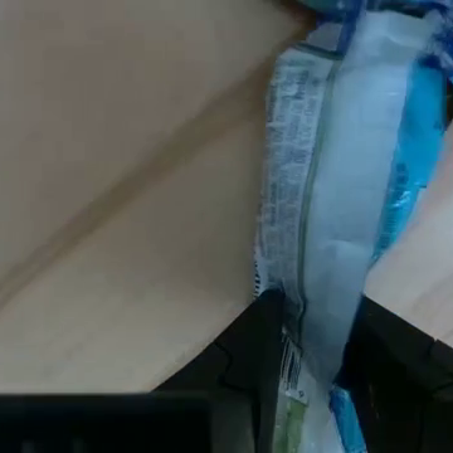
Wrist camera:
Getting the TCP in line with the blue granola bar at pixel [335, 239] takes 0.4 centimeters to the right and 2.5 centimeters up.
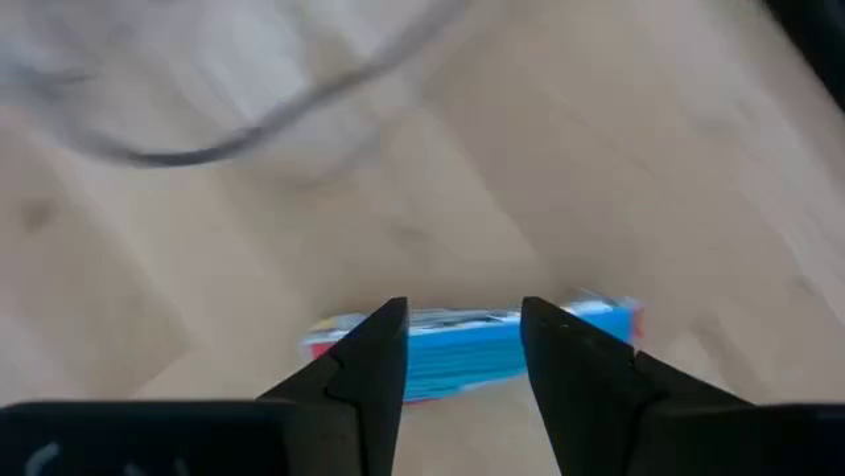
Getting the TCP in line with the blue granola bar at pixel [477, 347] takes 0.9 centimeters to the right and 4.0 centimeters down.
